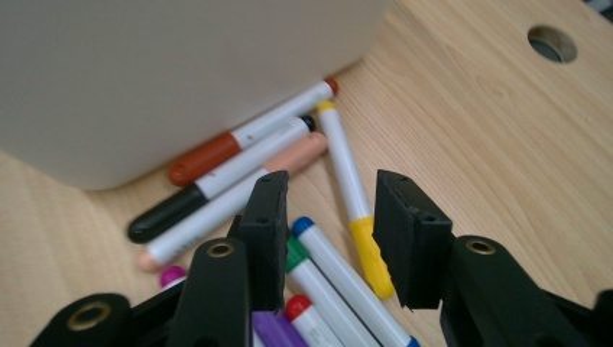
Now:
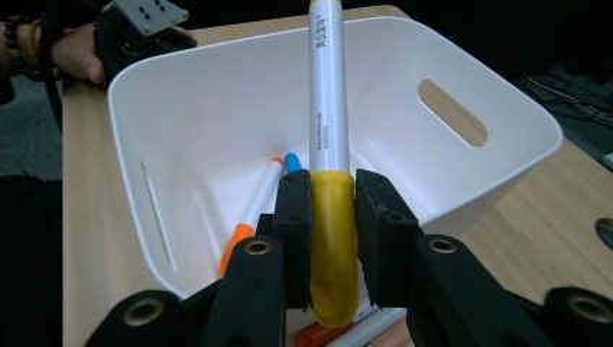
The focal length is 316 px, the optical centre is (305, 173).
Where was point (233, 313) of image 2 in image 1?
on the gripper
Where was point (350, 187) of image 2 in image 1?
moved
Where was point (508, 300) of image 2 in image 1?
on the gripper
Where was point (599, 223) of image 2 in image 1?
[534, 34]
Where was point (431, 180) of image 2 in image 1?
out of view
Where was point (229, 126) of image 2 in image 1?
out of view
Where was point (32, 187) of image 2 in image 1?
out of view
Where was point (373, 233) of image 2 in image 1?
on the gripper
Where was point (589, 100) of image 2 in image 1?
out of view
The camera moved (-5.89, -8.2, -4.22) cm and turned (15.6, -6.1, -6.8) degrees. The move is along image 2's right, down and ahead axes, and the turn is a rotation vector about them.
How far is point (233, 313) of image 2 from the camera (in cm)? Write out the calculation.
In image 1: it moves with the camera, so can't triangulate
Estimated depth: about 5.0 cm
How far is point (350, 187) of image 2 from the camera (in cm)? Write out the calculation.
In image 1: it moved, so can't triangulate
Estimated depth: about 9.8 cm
